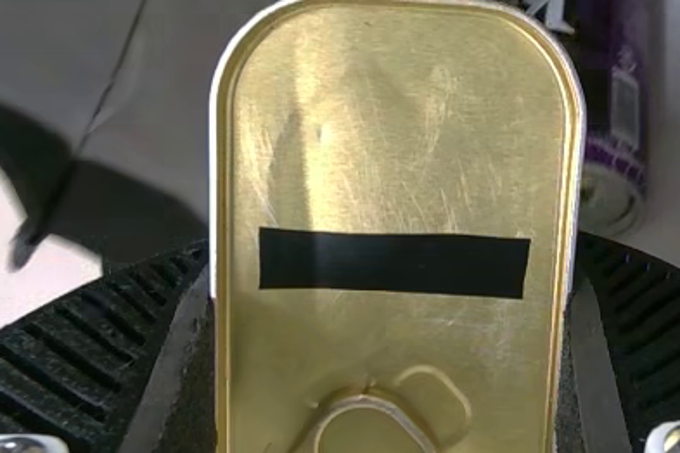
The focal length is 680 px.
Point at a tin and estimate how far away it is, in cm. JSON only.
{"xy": [397, 185], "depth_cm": 10.1}
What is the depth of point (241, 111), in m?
0.100
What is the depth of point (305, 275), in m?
0.102
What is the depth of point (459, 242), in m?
0.102
